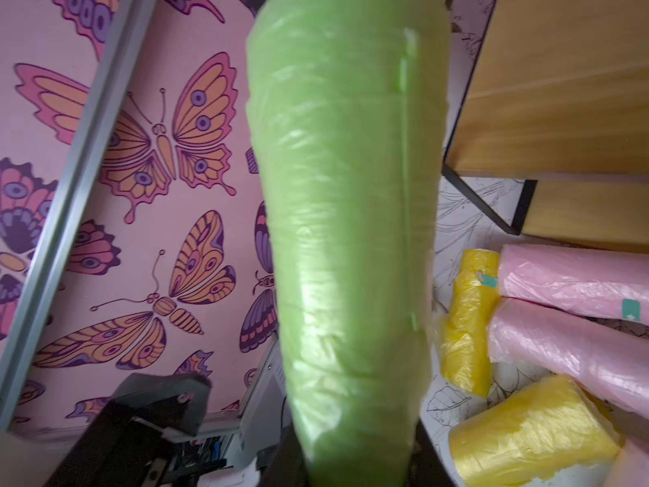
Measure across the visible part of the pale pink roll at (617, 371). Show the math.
True size ≈ 4.9 cm
Edges: (607, 399), (632, 335)
Apparent size = √((632 − 607)² + (399 − 335)²) = 69 px
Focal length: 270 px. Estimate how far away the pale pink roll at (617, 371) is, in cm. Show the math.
Depth = focal length × true size ÷ apparent size = 270 × 4.9 ÷ 69 = 19.2 cm
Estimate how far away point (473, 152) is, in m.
0.18
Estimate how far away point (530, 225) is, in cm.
30.0
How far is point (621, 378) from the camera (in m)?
0.20
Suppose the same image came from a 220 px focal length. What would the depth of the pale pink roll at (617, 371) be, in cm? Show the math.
Depth = focal length × true size ÷ apparent size = 220 × 4.9 ÷ 69 = 15.6 cm
